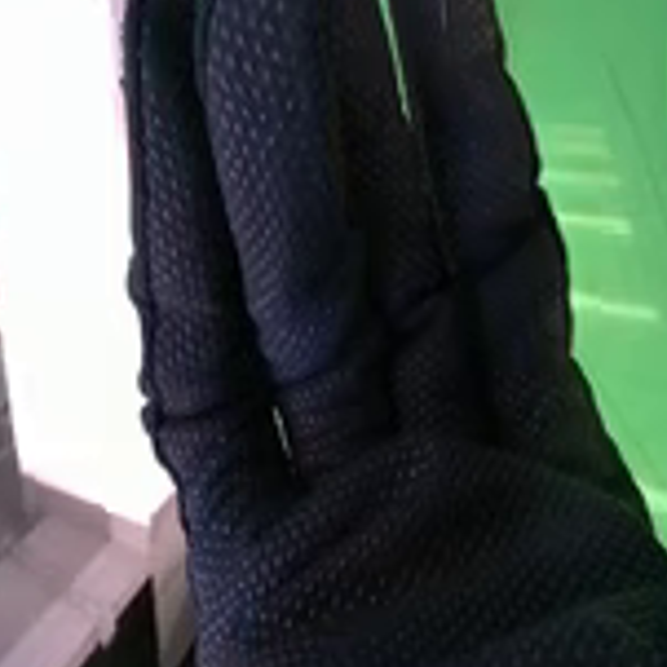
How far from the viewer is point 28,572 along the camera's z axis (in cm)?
370.4

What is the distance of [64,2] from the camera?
10.128 ft

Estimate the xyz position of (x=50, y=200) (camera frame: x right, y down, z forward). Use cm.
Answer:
(-177.8, -47.9, 337.2)

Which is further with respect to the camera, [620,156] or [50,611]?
[50,611]

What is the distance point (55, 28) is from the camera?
313.5cm

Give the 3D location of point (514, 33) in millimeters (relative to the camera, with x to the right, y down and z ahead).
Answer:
(272, -254, 713)

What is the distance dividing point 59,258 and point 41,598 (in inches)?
49.41

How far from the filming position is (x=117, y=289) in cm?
336.3

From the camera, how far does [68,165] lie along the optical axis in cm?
328.8

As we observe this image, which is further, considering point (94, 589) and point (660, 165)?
point (94, 589)

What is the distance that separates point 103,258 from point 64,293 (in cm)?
35.1

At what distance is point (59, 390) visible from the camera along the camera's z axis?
143.64 inches

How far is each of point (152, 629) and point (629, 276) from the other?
375.3cm

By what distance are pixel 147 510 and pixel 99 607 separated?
0.428 meters

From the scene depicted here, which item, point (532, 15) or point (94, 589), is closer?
point (532, 15)

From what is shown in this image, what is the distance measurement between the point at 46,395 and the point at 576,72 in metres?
3.816

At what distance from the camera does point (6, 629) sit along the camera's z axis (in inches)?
134.12

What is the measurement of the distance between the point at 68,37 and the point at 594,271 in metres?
3.247

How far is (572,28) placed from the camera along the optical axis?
66.9 centimetres

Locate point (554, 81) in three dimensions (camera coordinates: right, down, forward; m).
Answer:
(0.325, -0.209, 0.693)

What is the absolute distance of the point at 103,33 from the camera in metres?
3.072
